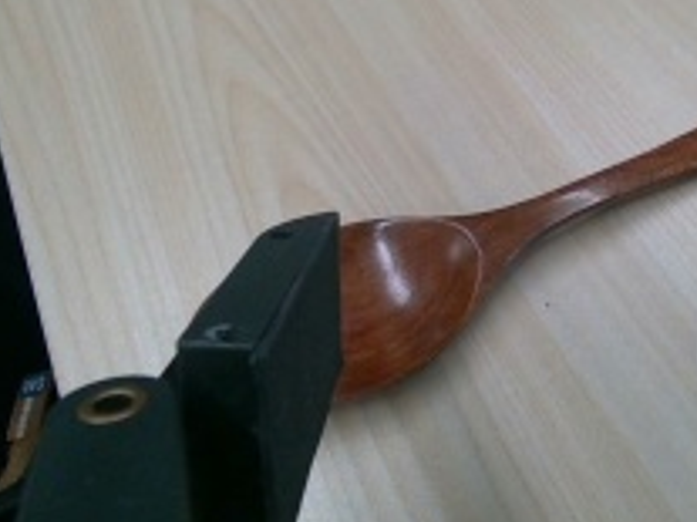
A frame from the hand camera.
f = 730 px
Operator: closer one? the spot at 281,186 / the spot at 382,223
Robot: Going with the spot at 382,223.
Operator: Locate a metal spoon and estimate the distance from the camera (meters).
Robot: I can't tell, because I don't see any metal spoon.
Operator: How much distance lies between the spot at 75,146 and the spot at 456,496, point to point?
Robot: Best guess: 0.145 m.
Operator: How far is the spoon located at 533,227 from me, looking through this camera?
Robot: It's roughly 0.166 m from the lens.
